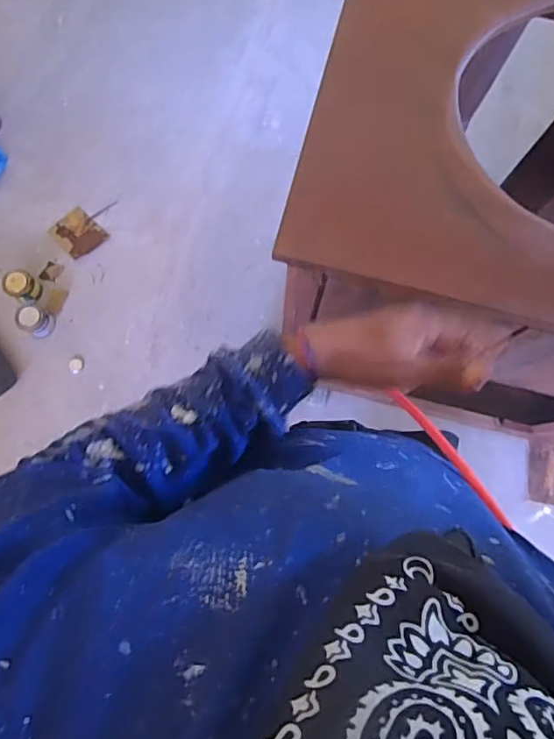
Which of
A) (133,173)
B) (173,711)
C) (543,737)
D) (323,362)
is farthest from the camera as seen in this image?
(133,173)

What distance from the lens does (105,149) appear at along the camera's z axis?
1742 mm

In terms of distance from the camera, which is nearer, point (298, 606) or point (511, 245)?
point (298, 606)

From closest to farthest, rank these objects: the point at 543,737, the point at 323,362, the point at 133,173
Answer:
the point at 543,737 < the point at 323,362 < the point at 133,173

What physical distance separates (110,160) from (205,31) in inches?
23.60

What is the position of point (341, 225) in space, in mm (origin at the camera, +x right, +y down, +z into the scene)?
(75, -172, 631)

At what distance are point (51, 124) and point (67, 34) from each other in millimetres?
429

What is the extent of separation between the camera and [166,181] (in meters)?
1.70

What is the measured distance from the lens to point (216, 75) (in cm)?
177.5

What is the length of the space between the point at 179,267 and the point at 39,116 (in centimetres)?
72.7

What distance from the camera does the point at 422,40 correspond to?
2.260 ft

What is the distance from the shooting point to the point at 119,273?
165.8 centimetres

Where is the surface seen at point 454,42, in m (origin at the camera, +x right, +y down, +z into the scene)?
(0.235, -0.438, 0.686)

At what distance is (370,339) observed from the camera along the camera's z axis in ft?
1.36

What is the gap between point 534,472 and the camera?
1.56 meters

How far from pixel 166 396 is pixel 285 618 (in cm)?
23.2

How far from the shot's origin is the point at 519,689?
0.552 feet

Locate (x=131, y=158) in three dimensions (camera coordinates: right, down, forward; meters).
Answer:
(-0.465, -0.690, 1.730)

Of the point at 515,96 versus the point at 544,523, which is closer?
the point at 544,523

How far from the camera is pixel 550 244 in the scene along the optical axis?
625mm

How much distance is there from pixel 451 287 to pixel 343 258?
0.422 ft

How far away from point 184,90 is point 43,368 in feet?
3.29

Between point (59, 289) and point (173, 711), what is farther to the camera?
point (59, 289)
